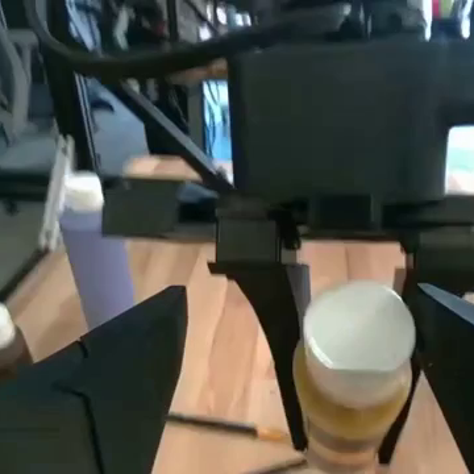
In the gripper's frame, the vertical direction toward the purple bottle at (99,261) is down.
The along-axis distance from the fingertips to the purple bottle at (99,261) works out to 23.1 cm.
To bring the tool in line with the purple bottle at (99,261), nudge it left.
